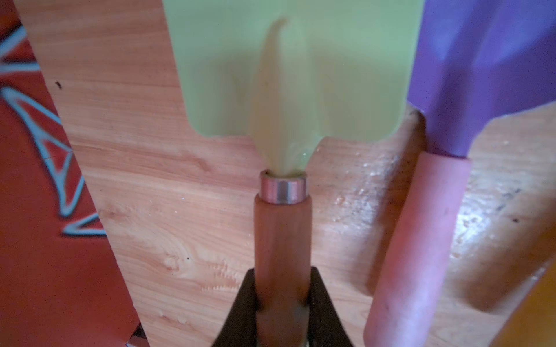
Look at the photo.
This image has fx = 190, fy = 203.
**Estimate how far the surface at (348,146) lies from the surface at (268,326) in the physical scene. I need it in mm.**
The distance is about 79 mm.

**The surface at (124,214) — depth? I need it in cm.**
That's 16.2 cm.

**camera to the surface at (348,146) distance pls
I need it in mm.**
96 mm from the camera.

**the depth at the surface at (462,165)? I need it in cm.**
7.3 cm or so.

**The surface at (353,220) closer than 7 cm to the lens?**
No

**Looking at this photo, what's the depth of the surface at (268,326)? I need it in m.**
I'd estimate 0.072 m.

